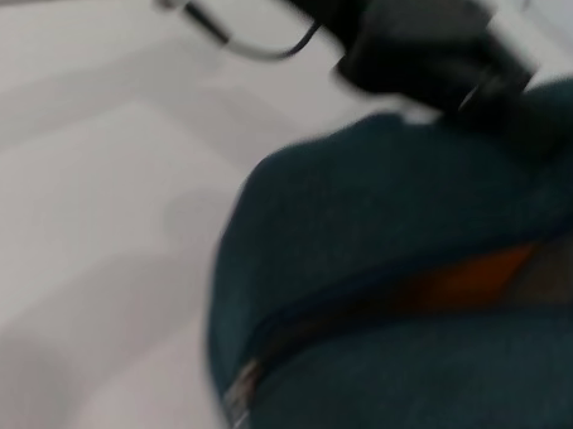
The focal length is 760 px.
| camera-to-point at 149,67 distance (m) | 0.67 |
| camera-to-point at 4,159 distance (m) | 0.56 |
| far object the point at 174,240 vs the point at 181,418 | point at 174,240 |
